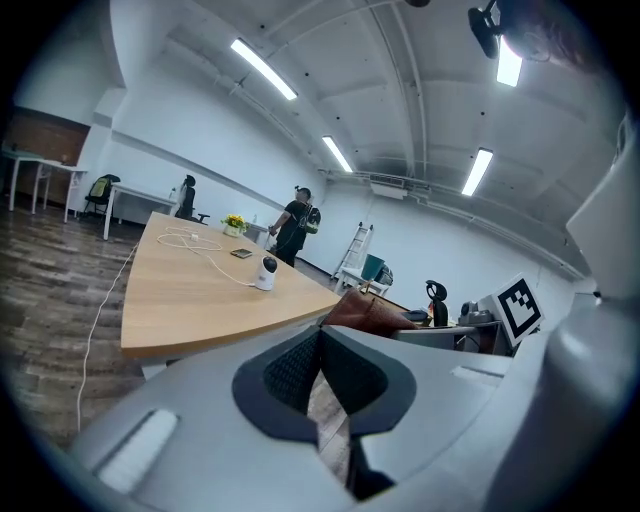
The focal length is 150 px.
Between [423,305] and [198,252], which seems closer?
[198,252]

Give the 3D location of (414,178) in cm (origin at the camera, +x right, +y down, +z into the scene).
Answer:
(226.4, -177.3, 302.8)

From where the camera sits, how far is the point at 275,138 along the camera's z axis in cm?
307.4

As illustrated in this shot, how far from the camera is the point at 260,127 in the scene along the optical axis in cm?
268.4

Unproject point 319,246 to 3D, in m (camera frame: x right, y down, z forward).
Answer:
(0.020, -0.220, 4.953)

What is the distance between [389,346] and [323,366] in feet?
0.170

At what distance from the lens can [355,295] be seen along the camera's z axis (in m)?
0.202

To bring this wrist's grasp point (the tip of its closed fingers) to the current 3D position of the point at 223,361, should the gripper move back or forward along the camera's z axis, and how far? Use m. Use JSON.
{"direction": "back", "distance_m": 0.046}

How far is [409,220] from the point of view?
3624 millimetres

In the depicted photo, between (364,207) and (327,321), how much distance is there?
15.178ft

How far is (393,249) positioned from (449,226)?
156.5 cm

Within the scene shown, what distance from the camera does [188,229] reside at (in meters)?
0.778

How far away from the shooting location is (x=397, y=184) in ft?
10.433

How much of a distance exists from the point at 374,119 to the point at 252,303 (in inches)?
135.17

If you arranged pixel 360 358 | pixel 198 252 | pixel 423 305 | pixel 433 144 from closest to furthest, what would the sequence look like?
pixel 360 358 < pixel 198 252 < pixel 433 144 < pixel 423 305

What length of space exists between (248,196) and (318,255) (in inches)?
106.99

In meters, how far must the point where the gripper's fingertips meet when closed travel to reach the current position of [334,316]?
0.079

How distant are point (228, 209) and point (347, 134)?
3177 millimetres

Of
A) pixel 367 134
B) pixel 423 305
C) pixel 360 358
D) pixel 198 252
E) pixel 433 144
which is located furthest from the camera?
pixel 423 305

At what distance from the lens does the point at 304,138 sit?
3.220 m

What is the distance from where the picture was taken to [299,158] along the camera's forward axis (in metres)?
3.856

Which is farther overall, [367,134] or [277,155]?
[277,155]

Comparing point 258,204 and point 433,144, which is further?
point 258,204

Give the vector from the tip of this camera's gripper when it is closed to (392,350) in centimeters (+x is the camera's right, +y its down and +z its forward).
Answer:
(3.2, -0.1, -4.2)

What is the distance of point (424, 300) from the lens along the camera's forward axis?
3.140m

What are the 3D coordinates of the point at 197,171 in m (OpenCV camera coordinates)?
(-2.326, -1.570, 2.233)

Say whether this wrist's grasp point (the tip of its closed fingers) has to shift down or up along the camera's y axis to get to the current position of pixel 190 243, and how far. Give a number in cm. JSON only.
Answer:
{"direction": "up", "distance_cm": 9.9}
